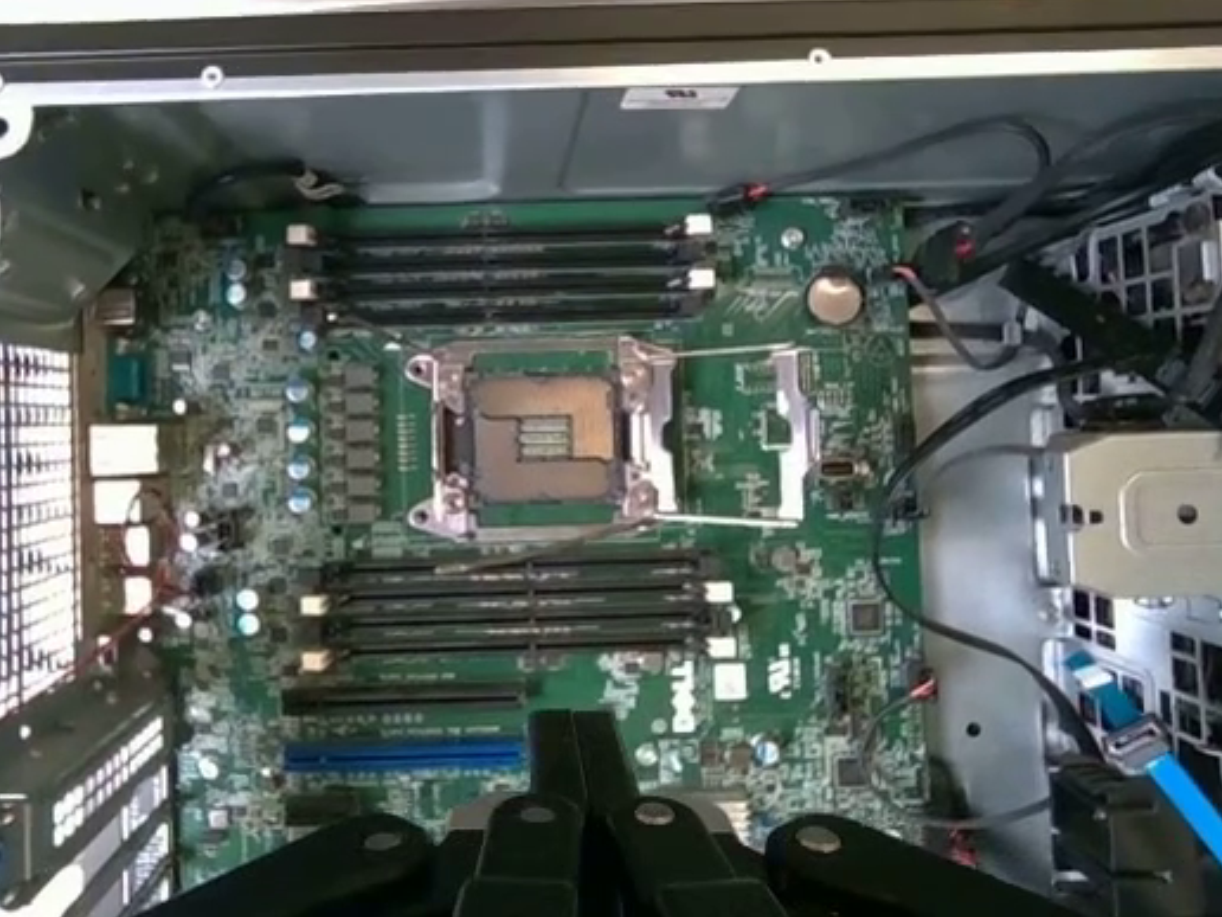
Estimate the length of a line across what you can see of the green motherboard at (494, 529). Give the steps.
True span ≈ 27.0 cm
Edges: (165, 553), (869, 502)
Apparent span = √((869 − 165)² + (553 − 502)²) = 706 px
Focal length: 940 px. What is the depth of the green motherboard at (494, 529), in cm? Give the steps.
Distance = focal length × true span ÷ apparent span = 940 × 27.0 ÷ 706 = 35.9 cm
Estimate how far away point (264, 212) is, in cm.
36.1
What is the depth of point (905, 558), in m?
0.355
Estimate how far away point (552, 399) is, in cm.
35.7
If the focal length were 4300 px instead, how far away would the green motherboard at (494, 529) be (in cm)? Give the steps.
Distance = focal length × true span ÷ apparent span = 4300 × 27.0 ÷ 706 = 164.4 cm
